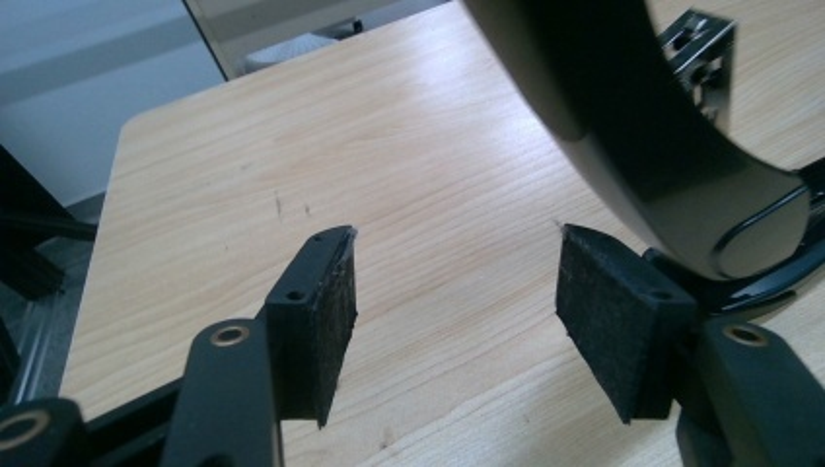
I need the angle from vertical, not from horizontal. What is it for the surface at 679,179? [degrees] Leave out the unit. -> 2
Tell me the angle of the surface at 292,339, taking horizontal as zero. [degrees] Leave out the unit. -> 60
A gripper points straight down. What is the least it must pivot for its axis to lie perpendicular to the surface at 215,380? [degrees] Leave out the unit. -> 26
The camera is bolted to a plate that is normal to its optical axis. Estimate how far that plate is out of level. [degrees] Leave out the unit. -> 45
